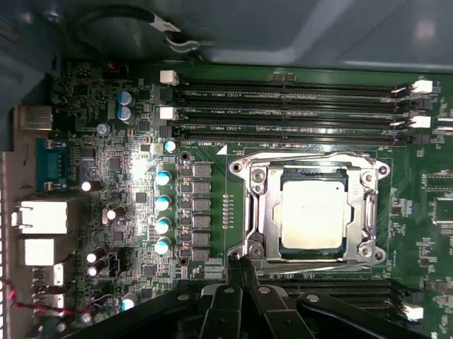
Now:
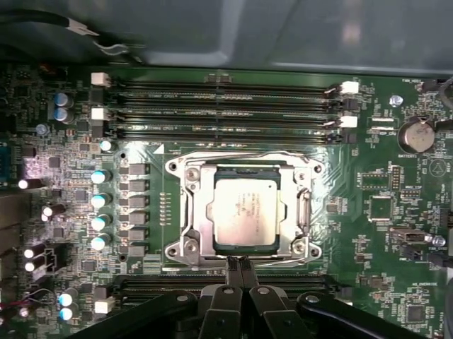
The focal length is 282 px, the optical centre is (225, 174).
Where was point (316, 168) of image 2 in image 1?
[380, 169]
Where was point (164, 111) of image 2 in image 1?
[228, 111]
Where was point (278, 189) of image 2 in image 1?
[345, 191]
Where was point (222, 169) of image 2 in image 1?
[288, 170]
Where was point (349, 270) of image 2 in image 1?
[413, 274]
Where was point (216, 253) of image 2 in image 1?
[281, 256]
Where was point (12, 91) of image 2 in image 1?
[71, 90]
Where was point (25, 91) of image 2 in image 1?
[85, 90]
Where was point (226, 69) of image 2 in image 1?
[291, 67]
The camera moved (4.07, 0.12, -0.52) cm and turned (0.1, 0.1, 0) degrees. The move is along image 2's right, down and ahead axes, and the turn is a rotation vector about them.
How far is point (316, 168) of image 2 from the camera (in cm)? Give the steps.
Match in image 1: (380, 169)
Lens distortion: small
Without the rotation = (380, 169) rotated by (-0.1, -0.1, 0) degrees = (379, 169)
Shift in x = 379 - 316 = 63 px
Pixels from centre = 379 - 225 = 154 px
Depth = (focal length * move right - pixels from centre * move ahead) / shift = (282 * 4.07 - 154 * (-0.52)) / 63 = (1147.74 - (-80.08)) / 63 = 1227.82 / 63 = 19.5 cm
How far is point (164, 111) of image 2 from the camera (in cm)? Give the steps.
Match in image 1: (228, 111)
Lens distortion: small
Without the rotation = (228, 111) rotated by (-0.1, -0.1, 0) degrees = (228, 112)
Shift in x = 228 - 164 = 64 px
Pixels from centre = 228 - 225 = 3 px
Depth = (focal length * move right - pixels from centre * move ahead) / shift = (282 * 4.07 - 3 * (-0.52)) / 64 = (1147.74 - (-1.56)) / 64 = 1149.3 / 64 = 18.0 cm
